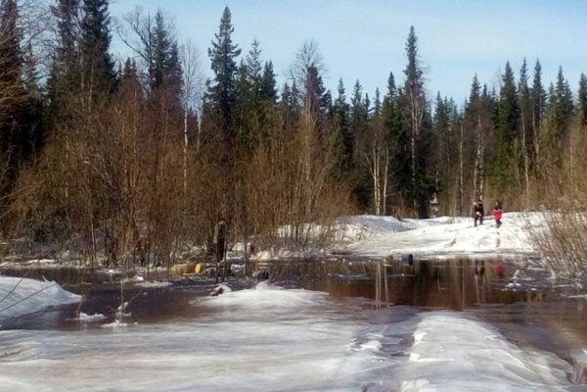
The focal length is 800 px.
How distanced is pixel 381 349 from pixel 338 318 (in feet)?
12.3

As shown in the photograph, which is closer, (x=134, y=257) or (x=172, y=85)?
(x=134, y=257)

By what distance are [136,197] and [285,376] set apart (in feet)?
56.6

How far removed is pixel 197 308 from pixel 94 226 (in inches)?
500

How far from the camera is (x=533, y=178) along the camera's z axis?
23328 mm

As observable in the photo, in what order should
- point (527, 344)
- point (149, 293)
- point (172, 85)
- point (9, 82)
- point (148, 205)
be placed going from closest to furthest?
point (527, 344) < point (9, 82) < point (149, 293) < point (148, 205) < point (172, 85)

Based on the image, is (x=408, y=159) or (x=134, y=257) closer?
(x=134, y=257)

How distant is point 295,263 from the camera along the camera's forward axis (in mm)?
30328

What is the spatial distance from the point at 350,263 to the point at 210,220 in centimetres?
636

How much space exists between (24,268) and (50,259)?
10.8 ft

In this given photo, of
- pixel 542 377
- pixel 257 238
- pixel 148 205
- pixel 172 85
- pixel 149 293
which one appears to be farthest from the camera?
pixel 172 85

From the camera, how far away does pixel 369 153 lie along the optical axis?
69.7 meters

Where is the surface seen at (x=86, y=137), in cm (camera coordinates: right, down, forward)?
(-710, -200, 2736)

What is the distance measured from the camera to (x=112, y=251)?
27.3 meters

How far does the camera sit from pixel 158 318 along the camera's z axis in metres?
15.0

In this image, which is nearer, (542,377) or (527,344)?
(542,377)

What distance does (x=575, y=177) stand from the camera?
18.8m

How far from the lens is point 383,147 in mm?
67625

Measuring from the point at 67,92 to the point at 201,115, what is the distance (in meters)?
15.5

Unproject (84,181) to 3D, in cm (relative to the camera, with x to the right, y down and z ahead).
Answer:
(-725, -49, 2769)

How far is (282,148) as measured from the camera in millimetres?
34562

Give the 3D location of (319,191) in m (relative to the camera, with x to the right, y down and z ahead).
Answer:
(1.15, -0.20, 35.50)

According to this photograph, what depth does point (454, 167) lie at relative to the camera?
247ft
